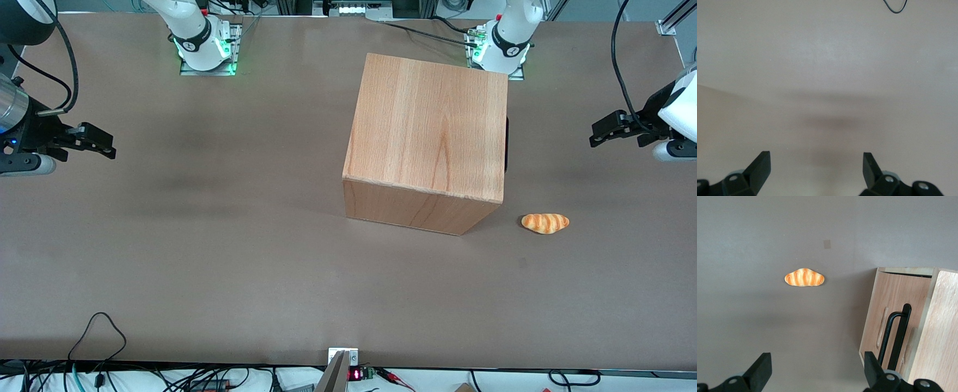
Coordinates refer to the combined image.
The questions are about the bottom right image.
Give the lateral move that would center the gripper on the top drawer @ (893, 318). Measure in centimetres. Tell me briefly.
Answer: It comes to 14.7 centimeters right.
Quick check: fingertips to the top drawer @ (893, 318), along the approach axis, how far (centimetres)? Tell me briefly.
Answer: Approx. 16.4 centimeters.
